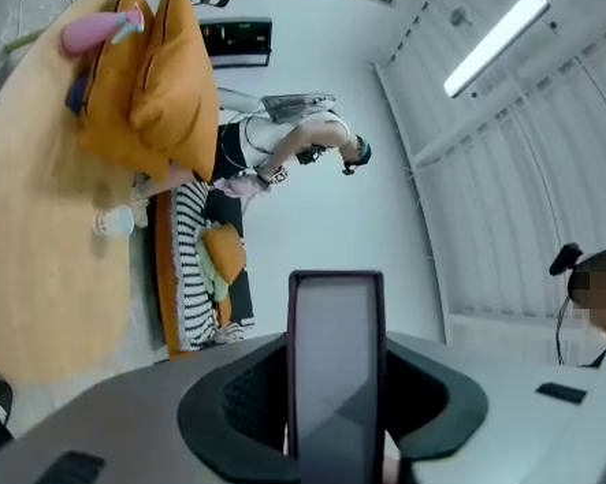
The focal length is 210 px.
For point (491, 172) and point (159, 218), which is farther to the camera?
point (491, 172)

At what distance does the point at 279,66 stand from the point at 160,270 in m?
2.91

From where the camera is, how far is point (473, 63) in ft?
3.17

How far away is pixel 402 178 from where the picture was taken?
233.1 centimetres

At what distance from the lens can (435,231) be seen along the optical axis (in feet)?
6.86

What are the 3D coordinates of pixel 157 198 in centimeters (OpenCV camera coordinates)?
(-94.7, -26.9, 120.9)

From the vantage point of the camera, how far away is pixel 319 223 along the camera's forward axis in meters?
2.08

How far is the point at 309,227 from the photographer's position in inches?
80.86

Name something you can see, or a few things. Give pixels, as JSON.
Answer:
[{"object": "strip light", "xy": [495, 44]}]

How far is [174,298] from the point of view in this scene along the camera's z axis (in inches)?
44.33

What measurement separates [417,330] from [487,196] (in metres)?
1.63

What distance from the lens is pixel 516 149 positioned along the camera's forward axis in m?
1.09

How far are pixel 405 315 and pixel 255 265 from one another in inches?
66.37

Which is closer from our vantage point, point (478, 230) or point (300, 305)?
point (300, 305)

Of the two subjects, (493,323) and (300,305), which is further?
(493,323)

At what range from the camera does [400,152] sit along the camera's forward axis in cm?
239.8

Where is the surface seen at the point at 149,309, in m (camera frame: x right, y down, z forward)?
(-1.033, 0.453, 1.216)

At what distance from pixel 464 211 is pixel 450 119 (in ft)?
3.43
